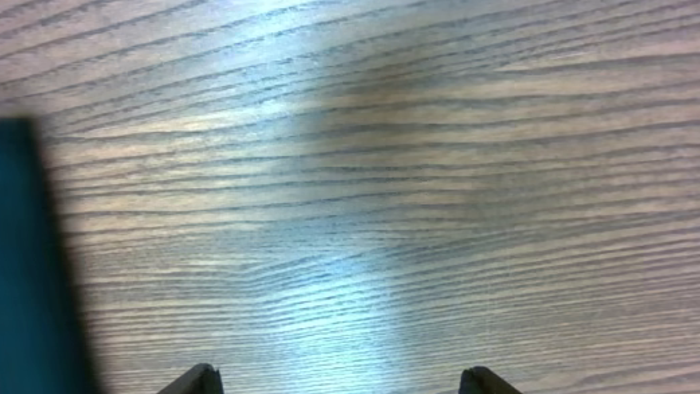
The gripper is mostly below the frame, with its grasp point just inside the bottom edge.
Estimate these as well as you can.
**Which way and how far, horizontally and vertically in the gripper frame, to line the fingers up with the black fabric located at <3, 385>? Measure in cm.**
19.4 left / 11.4 down

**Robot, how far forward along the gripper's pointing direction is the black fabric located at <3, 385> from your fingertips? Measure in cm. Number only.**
11.6

